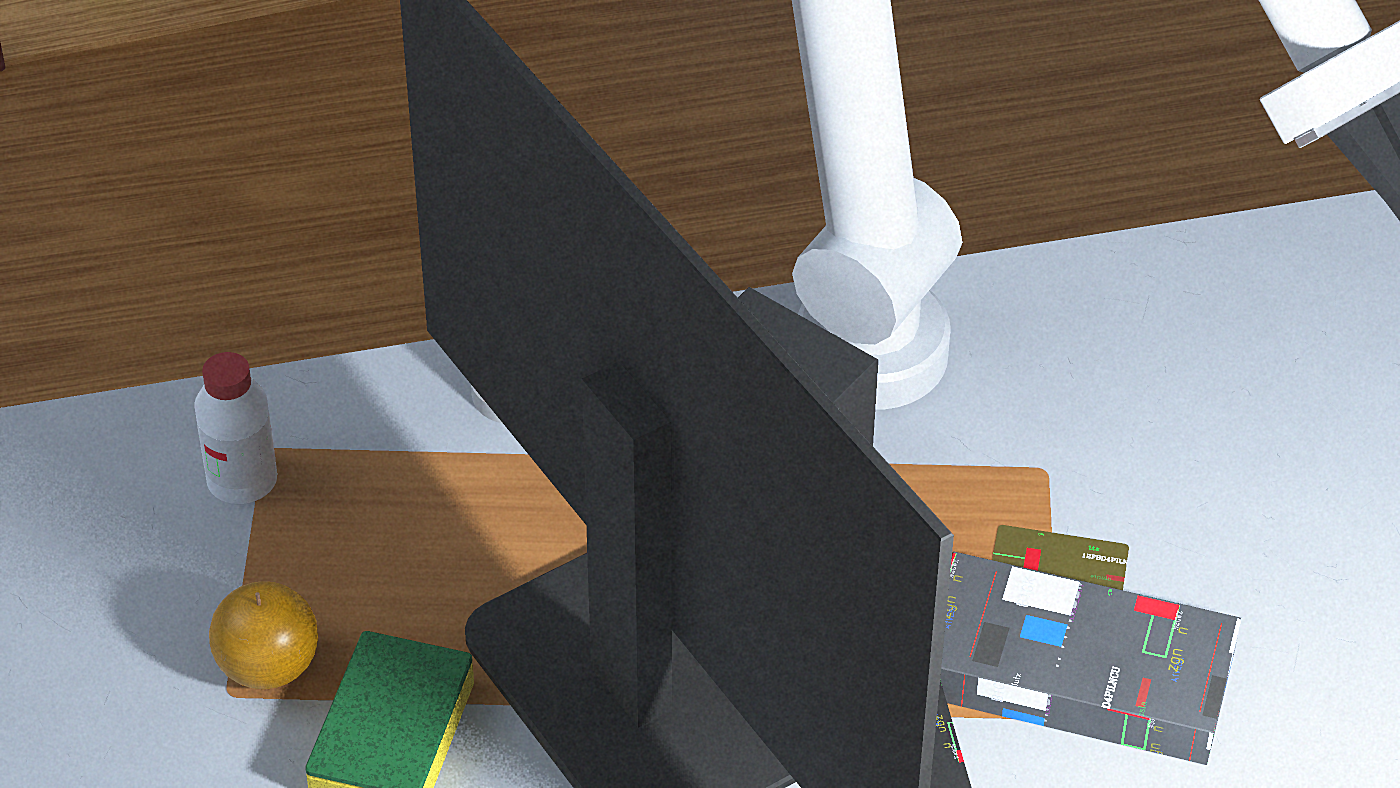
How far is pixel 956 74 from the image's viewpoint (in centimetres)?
366.1

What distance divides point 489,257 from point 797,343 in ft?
0.820

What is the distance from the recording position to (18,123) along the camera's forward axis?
3.603m

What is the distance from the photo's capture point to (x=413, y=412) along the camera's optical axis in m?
2.266

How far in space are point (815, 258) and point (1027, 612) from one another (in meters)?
0.275

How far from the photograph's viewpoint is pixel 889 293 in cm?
217.9

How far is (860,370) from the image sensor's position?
2.173 meters

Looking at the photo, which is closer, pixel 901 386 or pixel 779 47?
pixel 901 386

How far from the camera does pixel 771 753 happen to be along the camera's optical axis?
6.776 ft

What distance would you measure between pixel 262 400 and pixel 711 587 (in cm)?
38.1

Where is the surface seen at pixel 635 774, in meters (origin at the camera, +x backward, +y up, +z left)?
(-2.055, -0.233, 0.039)

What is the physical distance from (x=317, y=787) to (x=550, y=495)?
11.00 inches

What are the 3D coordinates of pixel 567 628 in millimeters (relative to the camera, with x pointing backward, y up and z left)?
(-2130, -149, 84)

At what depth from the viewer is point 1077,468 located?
223.5 centimetres

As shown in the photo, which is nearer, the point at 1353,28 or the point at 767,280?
the point at 1353,28

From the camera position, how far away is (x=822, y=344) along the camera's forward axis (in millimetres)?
2189

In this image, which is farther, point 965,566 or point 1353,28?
point 965,566

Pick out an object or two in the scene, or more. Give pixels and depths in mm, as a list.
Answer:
- box (1085, 657): 2085 mm
